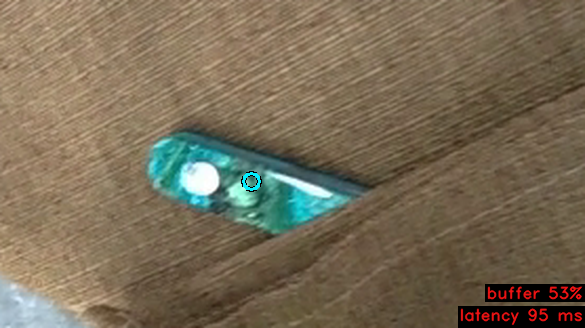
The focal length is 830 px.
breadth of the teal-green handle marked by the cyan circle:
1.3 centimetres
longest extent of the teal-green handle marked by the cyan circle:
3.6 centimetres
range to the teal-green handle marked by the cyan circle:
15.0 centimetres
